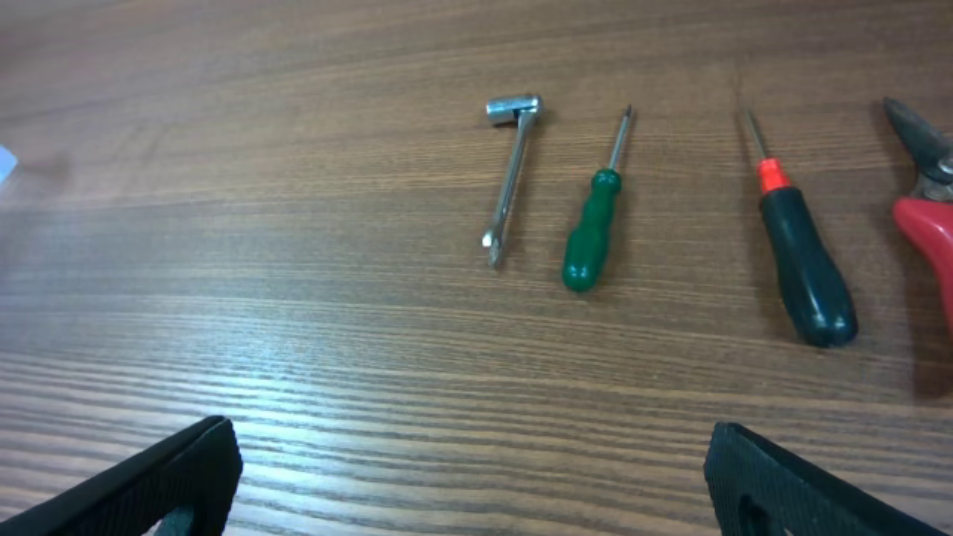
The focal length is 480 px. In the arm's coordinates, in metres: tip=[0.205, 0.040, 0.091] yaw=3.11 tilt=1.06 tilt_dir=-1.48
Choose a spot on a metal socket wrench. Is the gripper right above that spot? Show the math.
Metal socket wrench: pixel (512, 171)
Spot straight below the gripper: (531, 523)
Error right in the picture ≈ 0.001 m
Error up in the picture ≈ 0.181 m
Picture right, in the arm's axes = (cos(yaw), sin(yaw)) = (cos(3.11), sin(3.11)) = (-1.000, 0.032)
Picture up, in the arm's axes = (-sin(yaw), cos(yaw)) = (-0.032, -1.000)
Move = error right × picture right + error up × picture up = 0.001 × (-1.000, 0.032) + 0.181 × (-0.032, -1.000) = (-0.007, -0.181) m
Target = tip + move = (0.205, 0.040) + (-0.007, -0.181) = (0.198, -0.141) m
Length of the move = √((-0.007)² + (-0.181)²) = 0.181 m
Lined up (within 0.02 m)? 0.181 ≥ 0.02, so no
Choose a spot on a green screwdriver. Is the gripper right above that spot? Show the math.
Green screwdriver: pixel (596, 224)
Spot straight below the gripper: (531, 523)
Error right in the picture ≈ 0.041 m
Error up in the picture ≈ 0.125 m
Picture right, in the arm's axes = (cos(yaw), sin(yaw)) = (cos(3.11), sin(3.11)) = (-1.000, 0.032)
Picture up, in the arm's axes = (-sin(yaw), cos(yaw)) = (-0.032, -1.000)
Move = error right × picture right + error up × picture up = 0.041 × (-1.000, 0.032) + 0.125 × (-0.032, -1.000) = (-0.045, -0.124) m
Target = tip + move = (0.205, 0.040) + (-0.045, -0.124) = (0.160, -0.084) m
Length of the move = √((-0.045)² + (-0.124)²) = 0.132 m
Lined up (within 0.02 m)? 0.132 ≥ 0.02, so no
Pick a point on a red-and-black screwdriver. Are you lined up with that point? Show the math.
Red-and-black screwdriver: pixel (797, 246)
Spot straight below the gripper: (531, 523)
Error right in the picture ≈ 0.120 m
Error up in the picture ≈ 0.099 m
Picture right, in the arm's axes = (cos(yaw), sin(yaw)) = (cos(3.11), sin(3.11)) = (-1.000, 0.032)
Picture up, in the arm's axes = (-sin(yaw), cos(yaw)) = (-0.032, -1.000)
Move = error right × picture right + error up × picture up = 0.120 × (-1.000, 0.032) + 0.099 × (-0.032, -1.000) = (-0.123, -0.095) m
Target = tip + move = (0.205, 0.040) + (-0.123, -0.095) = (0.082, -0.055) m
Length of the move = √((-0.123)² + (-0.095)²) = 0.155 m
Lined up (within 0.02 m)? 0.155 ≥ 0.02, so no
